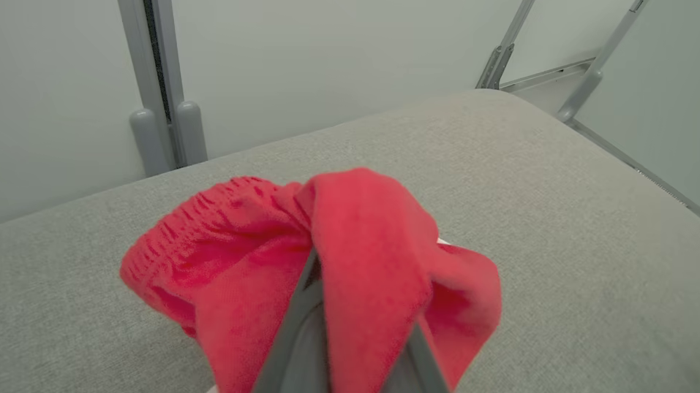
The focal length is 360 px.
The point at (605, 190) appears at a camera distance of 44.2 centimetres.
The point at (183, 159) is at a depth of 66.6 centimetres.
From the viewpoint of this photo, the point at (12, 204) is 53.5 centimetres away.
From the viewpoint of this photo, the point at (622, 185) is 45.8 centimetres away.
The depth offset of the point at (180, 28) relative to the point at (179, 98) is -7.9 centimetres.
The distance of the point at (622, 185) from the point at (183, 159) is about 69.6 centimetres.
